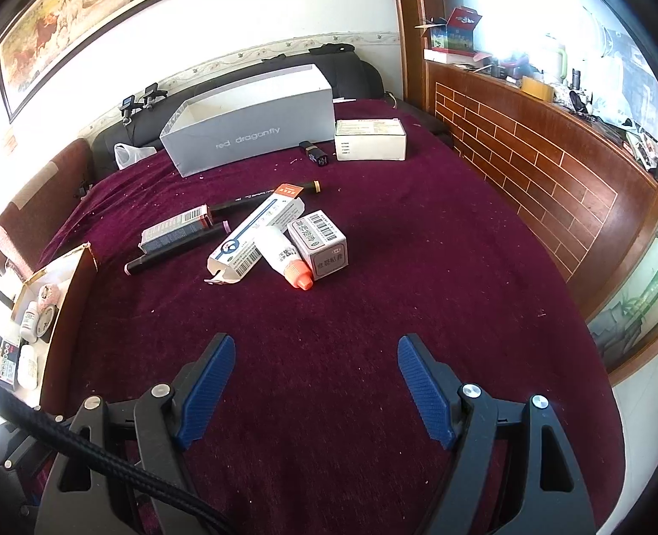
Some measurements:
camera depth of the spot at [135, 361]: 0.181 m
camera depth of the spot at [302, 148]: 0.375 m
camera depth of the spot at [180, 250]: 0.261 m
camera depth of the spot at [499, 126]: 0.592 m
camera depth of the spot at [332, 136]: 0.391 m
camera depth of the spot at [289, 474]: 0.125 m
